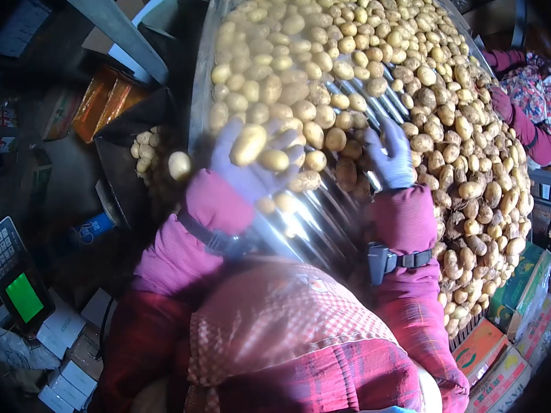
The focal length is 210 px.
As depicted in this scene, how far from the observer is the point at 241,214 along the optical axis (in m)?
0.282

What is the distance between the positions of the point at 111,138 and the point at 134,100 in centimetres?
38.9

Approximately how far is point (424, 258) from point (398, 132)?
20.1cm

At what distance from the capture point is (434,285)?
0.814 feet

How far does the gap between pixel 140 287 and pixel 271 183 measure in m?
0.234

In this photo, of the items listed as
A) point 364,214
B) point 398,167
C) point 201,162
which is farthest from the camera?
point 364,214

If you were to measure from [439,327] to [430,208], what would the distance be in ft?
0.549

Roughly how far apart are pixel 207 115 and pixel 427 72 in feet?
1.617

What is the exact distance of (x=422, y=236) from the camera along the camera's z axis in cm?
25.2

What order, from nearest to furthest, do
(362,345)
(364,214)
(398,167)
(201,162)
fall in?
(362,345), (398,167), (201,162), (364,214)

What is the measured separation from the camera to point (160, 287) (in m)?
0.226

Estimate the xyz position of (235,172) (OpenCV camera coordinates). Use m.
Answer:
(-0.052, -0.045, 0.271)

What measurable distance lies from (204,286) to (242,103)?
303mm

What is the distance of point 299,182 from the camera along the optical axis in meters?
0.366

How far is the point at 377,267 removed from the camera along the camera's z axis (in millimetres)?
287

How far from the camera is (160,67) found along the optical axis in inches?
17.13

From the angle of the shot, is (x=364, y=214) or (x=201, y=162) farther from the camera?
(x=364, y=214)

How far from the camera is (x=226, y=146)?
0.857 feet

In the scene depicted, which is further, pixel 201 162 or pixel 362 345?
pixel 201 162

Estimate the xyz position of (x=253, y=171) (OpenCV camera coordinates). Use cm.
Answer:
(-3.1, -4.8, 28.7)

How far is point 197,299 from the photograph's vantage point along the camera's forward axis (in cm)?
26.0

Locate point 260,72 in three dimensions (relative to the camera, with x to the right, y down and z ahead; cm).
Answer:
(-2.7, -23.8, 32.3)

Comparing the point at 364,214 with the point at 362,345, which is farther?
the point at 364,214
